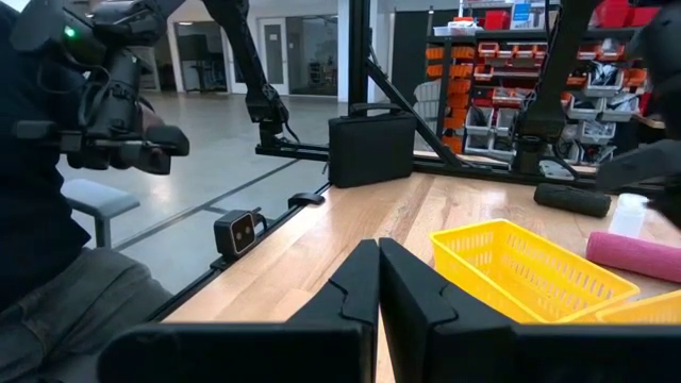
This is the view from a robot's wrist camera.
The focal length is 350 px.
[request] I'd like the distance from the camera to pixel column 433, row 61. In m, please.
[reply] Somewhere near 2.51 m.
[request] How far from the camera would you say pixel column 377, row 153 is? In m, please.
[reply] About 0.70 m.
[request] What's the distance from my viewpoint to pixel column 437, row 19? In m, please.
[reply] Around 3.41 m.
[request] which of pixel column 247, row 166 and pixel column 299, row 186 does the camera see from farther away
[reply] Pixel column 247, row 166 is further.
